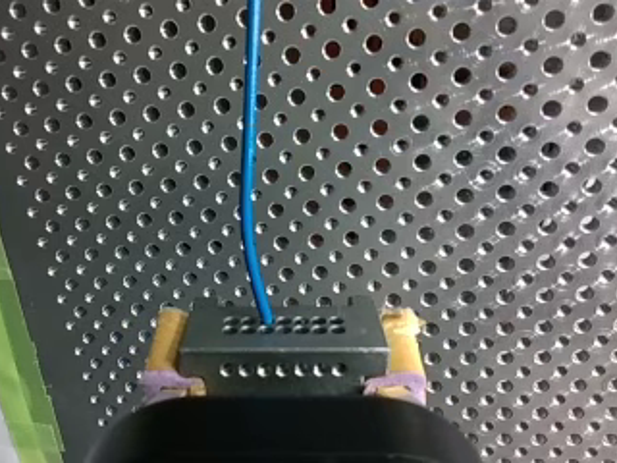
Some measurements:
Give me the range from the camera to the surface at (160, 201).
Answer: 0.336 m
Looking at this photo, what's the depth of the surface at (8, 442)?
Answer: 0.428 m
Find the depth of the surface at (324, 199).
Answer: 0.318 m
What depth does the camera see the surface at (423, 172) at?
Answer: 0.305 m
From this vantage point, how far off is the surface at (22, 332)?
Answer: 0.383 m
Please compute the straight-line distance between the surface at (272, 278) and the surface at (511, 384).
Answer: 0.155 m
So how far is the surface at (22, 332) from the surface at (160, 201)?
Answer: 0.145 m
please estimate depth for the surface at (272, 278)
Answer: 0.342 m
